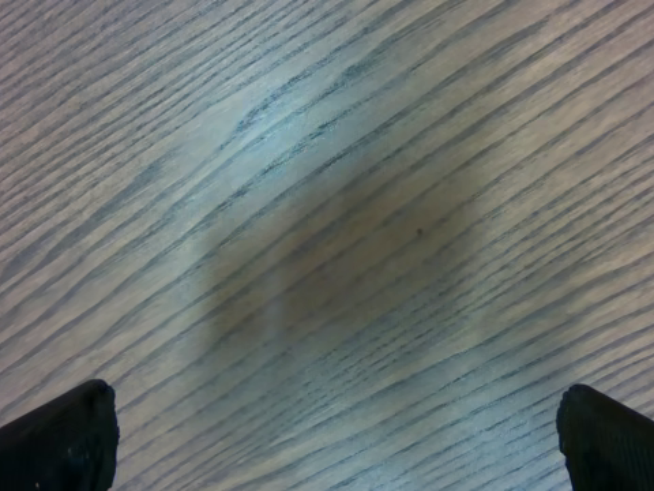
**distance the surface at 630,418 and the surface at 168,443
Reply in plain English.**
Approximately 170 millimetres.

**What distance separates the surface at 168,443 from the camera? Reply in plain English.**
Approximately 185 millimetres.

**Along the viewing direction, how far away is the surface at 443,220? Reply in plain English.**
Its depth is about 165 millimetres.

